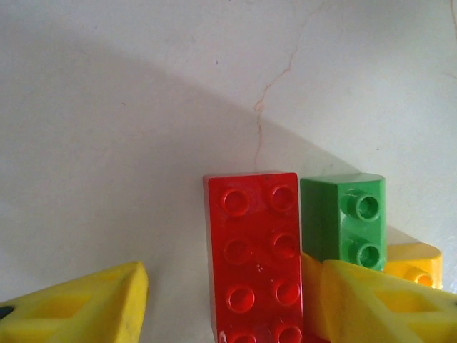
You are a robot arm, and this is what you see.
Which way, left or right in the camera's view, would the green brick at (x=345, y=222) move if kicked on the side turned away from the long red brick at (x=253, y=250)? Left
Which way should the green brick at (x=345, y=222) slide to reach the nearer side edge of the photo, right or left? Right
